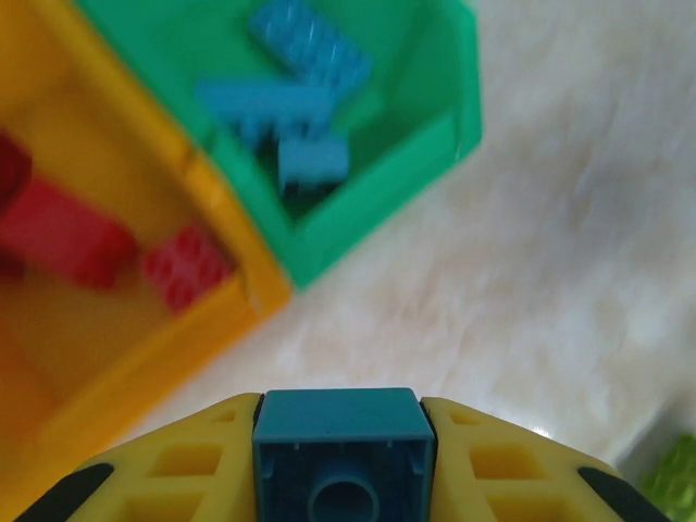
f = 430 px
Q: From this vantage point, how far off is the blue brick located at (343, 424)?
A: Approx. 0.07 m.
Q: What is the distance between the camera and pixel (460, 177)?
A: Approx. 0.24 m.
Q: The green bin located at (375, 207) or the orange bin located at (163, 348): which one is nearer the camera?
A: The orange bin.
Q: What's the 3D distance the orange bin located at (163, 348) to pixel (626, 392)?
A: Approx. 0.24 m.
